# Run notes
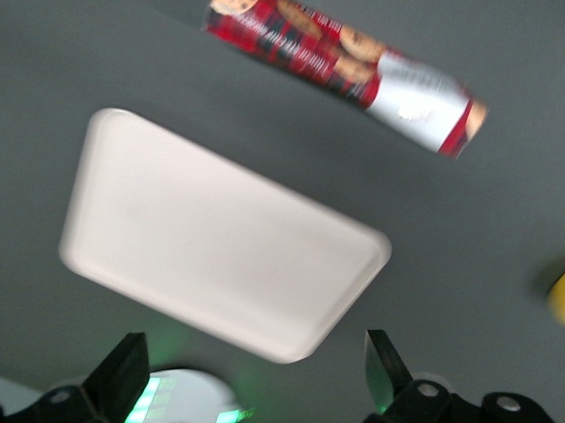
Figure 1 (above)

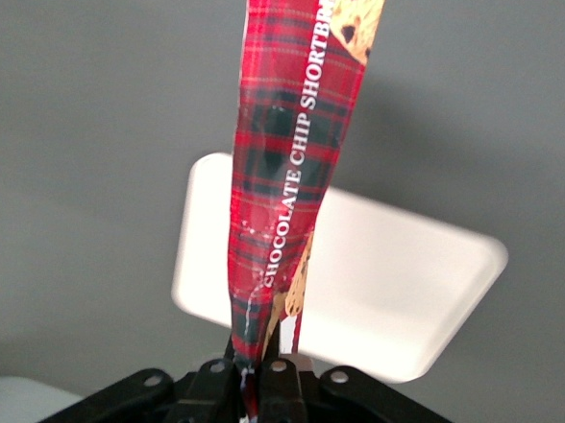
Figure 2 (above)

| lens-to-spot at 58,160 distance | 46.1 centimetres |
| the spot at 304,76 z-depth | 9.3 centimetres |
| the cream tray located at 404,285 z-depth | 47.5 centimetres |
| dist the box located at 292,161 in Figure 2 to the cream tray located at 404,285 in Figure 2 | 41.8 centimetres |
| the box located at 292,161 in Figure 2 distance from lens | 10.1 centimetres |
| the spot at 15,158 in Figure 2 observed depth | 46.8 centimetres |
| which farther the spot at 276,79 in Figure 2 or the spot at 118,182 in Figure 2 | the spot at 118,182 in Figure 2 |
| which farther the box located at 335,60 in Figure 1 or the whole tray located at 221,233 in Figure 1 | the whole tray |
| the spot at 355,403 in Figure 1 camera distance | 60.6 centimetres |
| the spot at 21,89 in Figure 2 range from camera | 42.5 centimetres |
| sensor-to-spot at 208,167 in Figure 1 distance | 44.1 centimetres |
